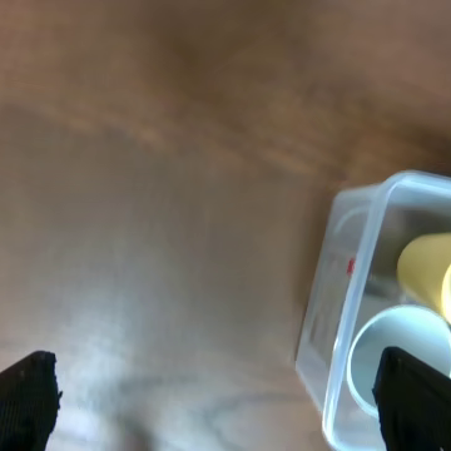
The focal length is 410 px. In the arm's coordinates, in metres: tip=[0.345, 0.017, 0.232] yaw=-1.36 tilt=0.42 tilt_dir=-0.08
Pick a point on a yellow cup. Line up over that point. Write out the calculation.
Yellow cup: at (440, 257)
Spot straight below the gripper: (169, 250)
Error right in the picture ≈ 0.189 m
Error up in the picture ≈ 0.001 m
Picture right, in the arm's axes = (cos(yaw), sin(yaw)) = (cos(-1.36), sin(-1.36)) = (0.209, -0.978)
Picture up, in the arm's axes = (-sin(yaw), cos(yaw)) = (0.978, 0.209)
Move = error right × picture right + error up × picture up = 0.189 × (0.209, -0.978) + 0.001 × (0.978, 0.209) = (0.040, -0.185) m
New position = tip + move = (0.345, 0.017) + (0.040, -0.185) = (0.385, -0.168) m
Distance to move = √(0.040² + (-0.185)²) = 0.189 m
Lined up already (within 0.02 m)? 0.189 ≥ 0.02, so no
